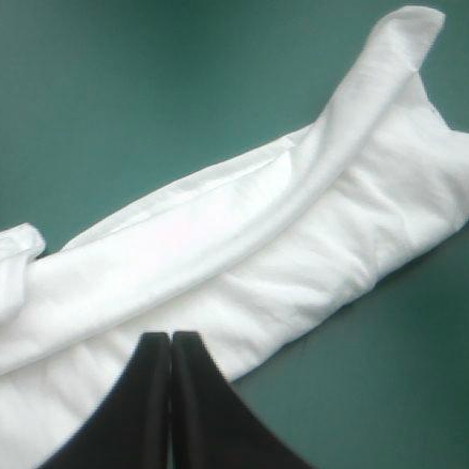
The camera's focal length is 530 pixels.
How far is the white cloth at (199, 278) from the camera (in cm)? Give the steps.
Actual span: about 13.8 cm
Endpoints: (153, 192), (249, 370)
Apparent span = sqrt((249 - 153)^2 + (370 - 192)^2) = 202 px
Distance = focal length * actual span / apparent span = 530 * 13.8 / 202 = 36.2 cm
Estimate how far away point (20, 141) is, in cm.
40.1
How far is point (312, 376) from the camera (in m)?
0.323
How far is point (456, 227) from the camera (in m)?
0.363
